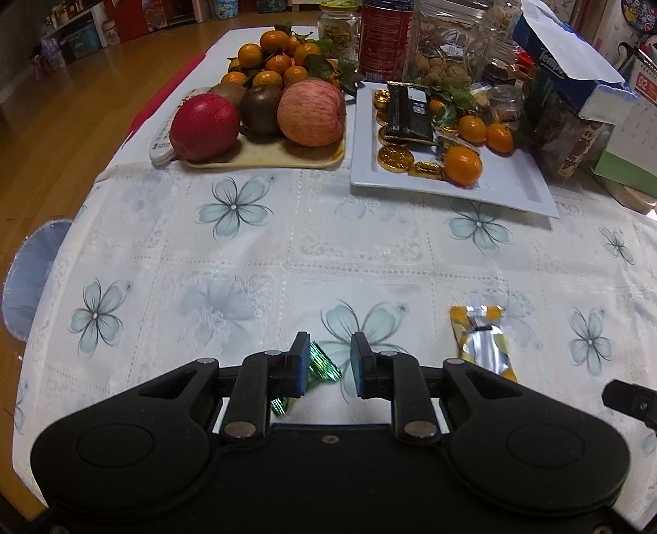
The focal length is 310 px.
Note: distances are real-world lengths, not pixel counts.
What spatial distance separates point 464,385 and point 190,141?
32.2 centimetres

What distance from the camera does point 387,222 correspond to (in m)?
0.29

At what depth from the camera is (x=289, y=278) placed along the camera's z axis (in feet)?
0.84

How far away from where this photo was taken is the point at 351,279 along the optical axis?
0.26 metres

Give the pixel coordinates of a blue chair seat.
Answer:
[29, 279]

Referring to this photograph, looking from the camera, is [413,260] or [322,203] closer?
[413,260]

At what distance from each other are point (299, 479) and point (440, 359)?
0.20 metres

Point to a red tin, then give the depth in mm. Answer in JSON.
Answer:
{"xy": [381, 37], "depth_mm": 340}

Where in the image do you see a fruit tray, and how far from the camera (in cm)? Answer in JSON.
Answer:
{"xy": [263, 160], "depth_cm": 32.1}

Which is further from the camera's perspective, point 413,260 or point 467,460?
point 413,260

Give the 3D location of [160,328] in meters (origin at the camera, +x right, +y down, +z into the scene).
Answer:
(-0.146, 0.052, 0.229)

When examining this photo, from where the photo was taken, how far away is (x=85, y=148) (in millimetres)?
854

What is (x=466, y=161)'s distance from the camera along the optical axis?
0.892 ft

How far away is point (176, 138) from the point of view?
0.28 meters

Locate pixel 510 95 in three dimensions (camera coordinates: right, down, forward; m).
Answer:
(0.245, -0.236, 0.319)

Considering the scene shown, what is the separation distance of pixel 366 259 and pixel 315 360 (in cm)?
9.9

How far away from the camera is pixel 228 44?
53.4 cm

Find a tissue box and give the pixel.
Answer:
(575, 61)

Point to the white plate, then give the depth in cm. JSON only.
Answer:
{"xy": [497, 182], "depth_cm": 32.0}

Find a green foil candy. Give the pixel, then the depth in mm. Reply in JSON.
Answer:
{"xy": [324, 367], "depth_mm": 214}

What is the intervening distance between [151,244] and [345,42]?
16.85 inches

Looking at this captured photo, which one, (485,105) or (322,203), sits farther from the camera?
(485,105)

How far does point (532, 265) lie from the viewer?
0.27 meters
